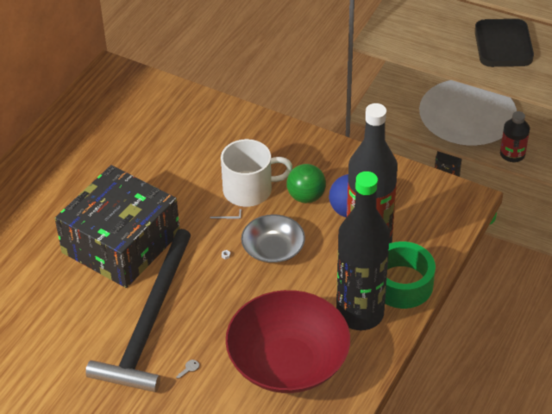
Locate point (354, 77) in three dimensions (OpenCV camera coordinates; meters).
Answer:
(0.229, -0.376, 3.850)

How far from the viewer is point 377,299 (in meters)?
2.027

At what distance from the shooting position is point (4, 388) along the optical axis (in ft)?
6.588

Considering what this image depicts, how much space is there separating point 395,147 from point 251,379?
1.777 m

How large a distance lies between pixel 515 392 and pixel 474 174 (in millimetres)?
698

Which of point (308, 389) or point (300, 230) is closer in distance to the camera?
point (308, 389)

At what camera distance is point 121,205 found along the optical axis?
7.024 ft

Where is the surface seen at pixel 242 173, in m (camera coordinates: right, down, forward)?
(-0.055, -0.055, 2.199)

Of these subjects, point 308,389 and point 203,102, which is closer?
point 308,389

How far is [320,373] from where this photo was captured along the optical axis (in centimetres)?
200.3

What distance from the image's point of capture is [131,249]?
209.6cm

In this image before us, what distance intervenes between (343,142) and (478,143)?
3.257ft

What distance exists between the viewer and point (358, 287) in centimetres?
199.5

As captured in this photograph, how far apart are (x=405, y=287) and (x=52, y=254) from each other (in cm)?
58.5

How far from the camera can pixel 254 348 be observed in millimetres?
2042

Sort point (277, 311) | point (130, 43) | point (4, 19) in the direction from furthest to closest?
point (130, 43) > point (4, 19) > point (277, 311)

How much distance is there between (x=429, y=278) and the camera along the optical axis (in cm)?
207.9
